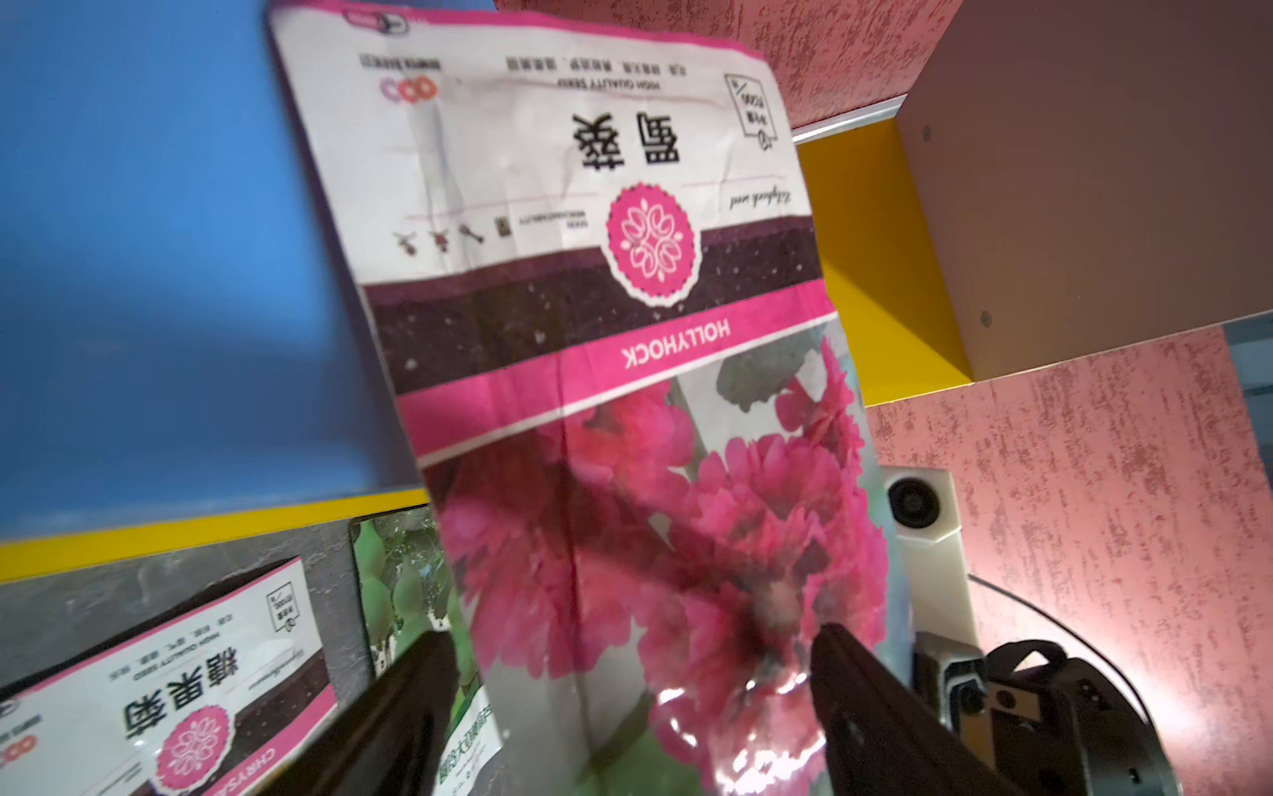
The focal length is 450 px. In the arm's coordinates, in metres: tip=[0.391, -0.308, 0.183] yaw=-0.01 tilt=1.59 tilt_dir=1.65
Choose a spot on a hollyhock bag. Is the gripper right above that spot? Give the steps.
Hollyhock bag: pixel (563, 184)
Spot straight below the gripper: (632, 648)
Gap right in the image ≈ -0.086 m
Gap up in the image ≈ 0.026 m
Image right, in the arm's axes = (cos(yaw), sin(yaw)) = (cos(-0.01), sin(-0.01)) = (1.000, -0.010)
Image up, in the arm's axes = (-sin(yaw), cos(yaw)) = (0.010, 1.000)
Move = gap right × image right + gap up × image up = -0.086 × (1.000, -0.010) + 0.026 × (0.010, 1.000) = (-0.086, 0.027) m
Target = tip + move = (0.391, -0.308) + (-0.086, 0.027) = (0.305, -0.281) m
Length of the move = √((-0.086)² + 0.027²) = 0.090 m
Lined up (within 0.02 m)? 0.090 ≥ 0.02, so no
